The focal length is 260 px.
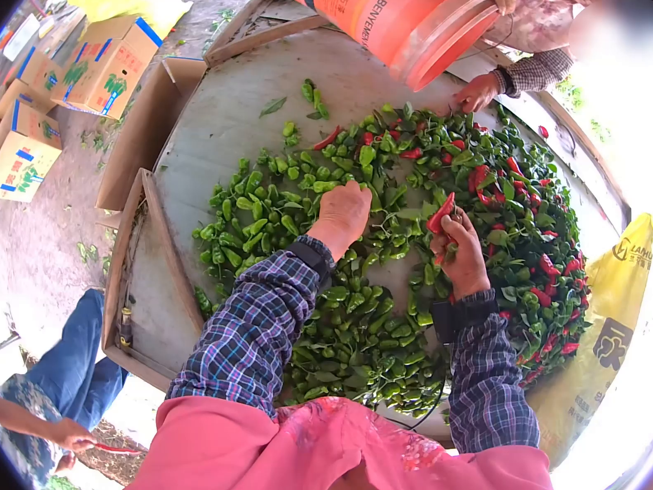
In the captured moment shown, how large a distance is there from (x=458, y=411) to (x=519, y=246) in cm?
31.9

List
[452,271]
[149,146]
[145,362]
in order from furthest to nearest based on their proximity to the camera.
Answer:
[149,146]
[145,362]
[452,271]

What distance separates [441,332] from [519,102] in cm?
70.7

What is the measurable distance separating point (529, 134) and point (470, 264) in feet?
1.915

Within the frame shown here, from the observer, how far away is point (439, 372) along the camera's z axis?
1.593 feet

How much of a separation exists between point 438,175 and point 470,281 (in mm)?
255

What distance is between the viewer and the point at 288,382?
17.78 inches

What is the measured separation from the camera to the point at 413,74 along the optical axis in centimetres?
34.2

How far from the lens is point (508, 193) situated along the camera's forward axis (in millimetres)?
409

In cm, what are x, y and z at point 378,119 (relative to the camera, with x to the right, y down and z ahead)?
(10.8, -25.9, 47.4)

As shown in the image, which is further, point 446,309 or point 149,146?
point 149,146

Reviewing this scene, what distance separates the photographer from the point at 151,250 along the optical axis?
1.479ft

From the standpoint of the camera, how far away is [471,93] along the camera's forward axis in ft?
1.457

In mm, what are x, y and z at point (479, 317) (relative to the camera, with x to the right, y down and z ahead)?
(227, 108, 318)

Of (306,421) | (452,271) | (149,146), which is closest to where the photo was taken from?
(306,421)

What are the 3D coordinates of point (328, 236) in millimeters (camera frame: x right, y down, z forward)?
(3, -12, 365)

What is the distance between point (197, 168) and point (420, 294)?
0.521 metres

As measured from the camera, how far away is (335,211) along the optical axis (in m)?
0.379

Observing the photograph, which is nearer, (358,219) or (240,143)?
(358,219)

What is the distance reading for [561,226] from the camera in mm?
370

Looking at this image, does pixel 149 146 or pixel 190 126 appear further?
pixel 149 146

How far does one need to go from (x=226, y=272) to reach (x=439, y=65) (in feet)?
2.187

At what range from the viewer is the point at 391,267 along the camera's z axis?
1.596 ft
